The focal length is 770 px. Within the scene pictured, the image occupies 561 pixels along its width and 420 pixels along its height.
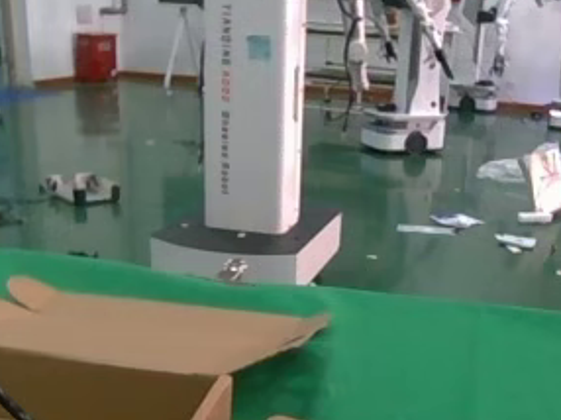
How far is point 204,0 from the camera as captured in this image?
2.547m

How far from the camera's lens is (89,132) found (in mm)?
6041

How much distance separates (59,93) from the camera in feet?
24.263

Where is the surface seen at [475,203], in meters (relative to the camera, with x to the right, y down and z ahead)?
(1.115, -0.042, 4.330)

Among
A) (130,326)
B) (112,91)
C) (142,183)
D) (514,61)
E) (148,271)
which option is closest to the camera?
(130,326)

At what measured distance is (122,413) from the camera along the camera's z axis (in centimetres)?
51.7

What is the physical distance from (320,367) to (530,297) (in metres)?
2.531

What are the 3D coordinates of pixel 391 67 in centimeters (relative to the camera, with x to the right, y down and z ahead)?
(81.0, -102.5, 564.6)

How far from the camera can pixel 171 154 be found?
5.506m

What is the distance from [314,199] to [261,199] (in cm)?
168.3

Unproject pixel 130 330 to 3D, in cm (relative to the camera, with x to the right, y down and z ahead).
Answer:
(-12.2, 10.0, 64.8)

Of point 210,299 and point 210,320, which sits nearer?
point 210,320

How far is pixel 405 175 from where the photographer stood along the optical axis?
4.943 meters

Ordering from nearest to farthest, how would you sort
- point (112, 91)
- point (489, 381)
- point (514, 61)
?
point (489, 381)
point (514, 61)
point (112, 91)

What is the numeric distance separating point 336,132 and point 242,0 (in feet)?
11.551

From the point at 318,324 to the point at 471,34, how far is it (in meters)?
6.512

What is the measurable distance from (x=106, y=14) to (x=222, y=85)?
528.0cm

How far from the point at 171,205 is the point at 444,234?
1461 mm

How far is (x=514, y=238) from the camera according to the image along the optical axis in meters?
3.700

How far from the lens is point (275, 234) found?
2.670m

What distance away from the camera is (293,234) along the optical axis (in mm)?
2683

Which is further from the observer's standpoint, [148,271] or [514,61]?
[514,61]

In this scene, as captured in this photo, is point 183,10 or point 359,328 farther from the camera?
point 183,10
